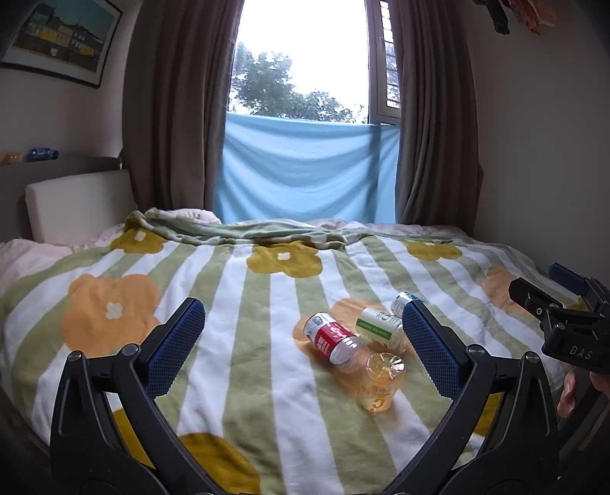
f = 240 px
is there a red-label cup here
Write 1 for yes and 0 for no.
1
Give a pixel on an orange-tinted cup, and its distance along the optical axis in inches. Write "missing" for anything that's not in the picture.
381,380, 10.5 inches
Where in the image do you see a green-label cup, and how far from the camera (in inches)? Write "missing" for anything that's not in the picture.
378,327, 16.3 inches
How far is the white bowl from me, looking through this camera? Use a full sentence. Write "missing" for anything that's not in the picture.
missing
